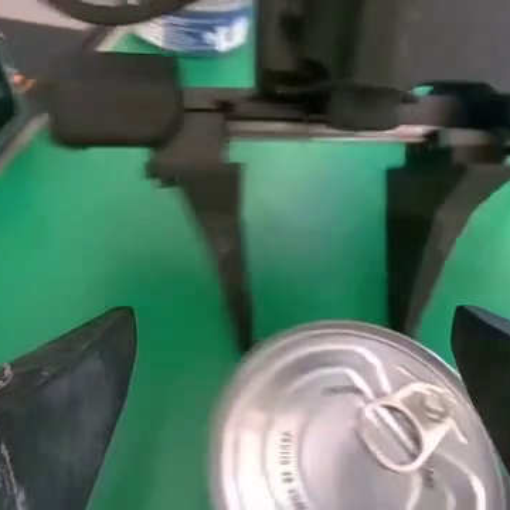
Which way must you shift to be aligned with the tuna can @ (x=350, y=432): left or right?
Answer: right
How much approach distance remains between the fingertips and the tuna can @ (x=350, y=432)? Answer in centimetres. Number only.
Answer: 1.3
